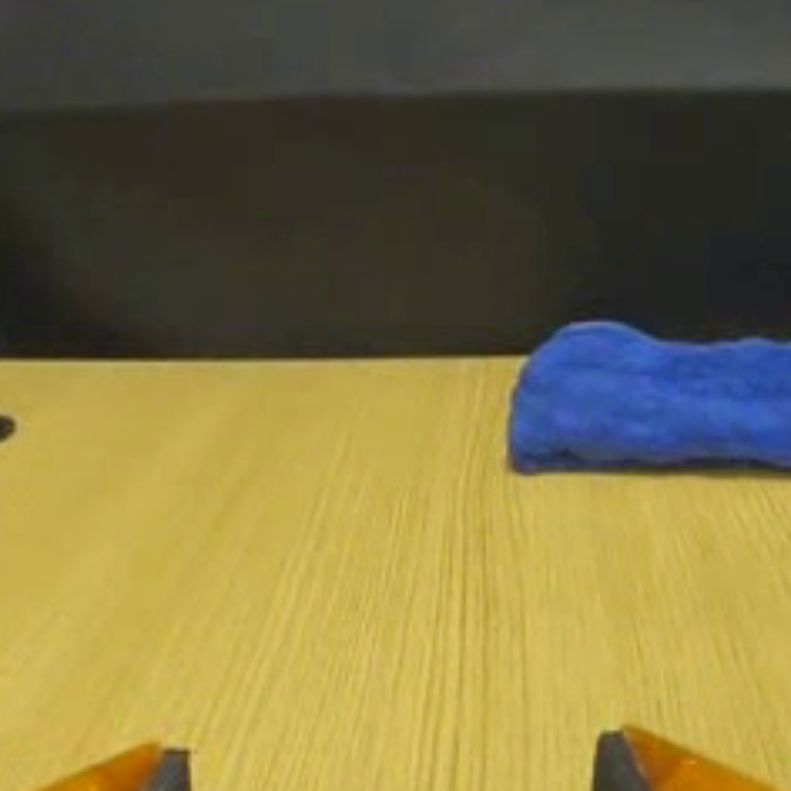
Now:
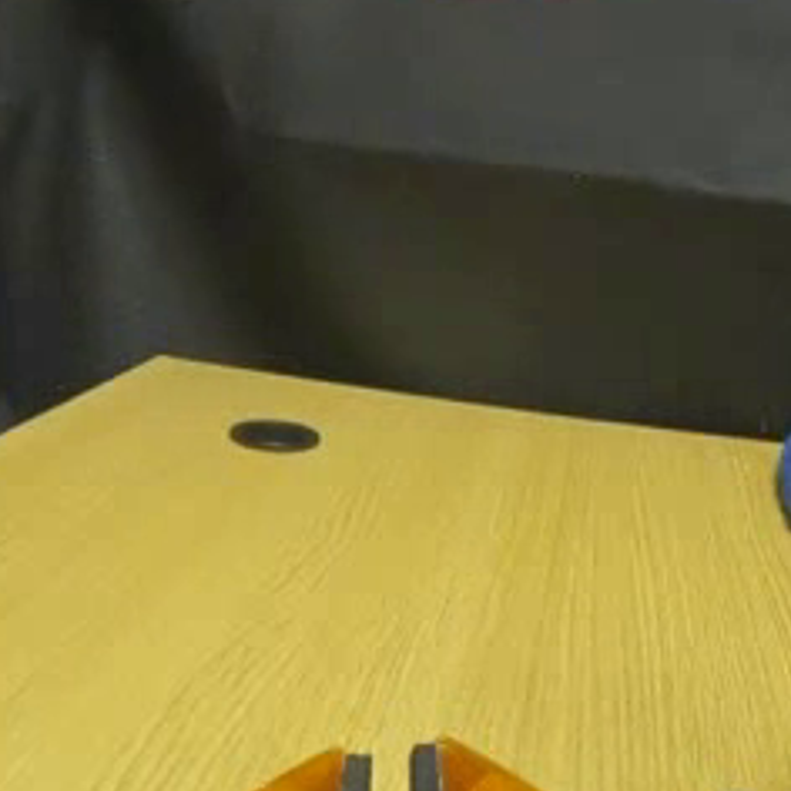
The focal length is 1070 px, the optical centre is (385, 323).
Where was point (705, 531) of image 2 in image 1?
[402, 483]
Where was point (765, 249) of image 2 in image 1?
[482, 150]
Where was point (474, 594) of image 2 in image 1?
[98, 592]
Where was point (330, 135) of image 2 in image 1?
[16, 104]
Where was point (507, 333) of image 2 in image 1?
[231, 282]
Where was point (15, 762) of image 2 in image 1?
out of view
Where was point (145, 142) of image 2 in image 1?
out of view
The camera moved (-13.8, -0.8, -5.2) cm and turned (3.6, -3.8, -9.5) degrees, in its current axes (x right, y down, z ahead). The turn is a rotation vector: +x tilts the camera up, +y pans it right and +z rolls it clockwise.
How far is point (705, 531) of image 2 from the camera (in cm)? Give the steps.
In image 1: (402, 483)
Lens distortion: too large to triangulate
Estimated depth ≈ 52.5 cm
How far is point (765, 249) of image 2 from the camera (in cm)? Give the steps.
In image 1: (482, 150)
Lens distortion: too large to triangulate
Estimated depth ≈ 68.1 cm
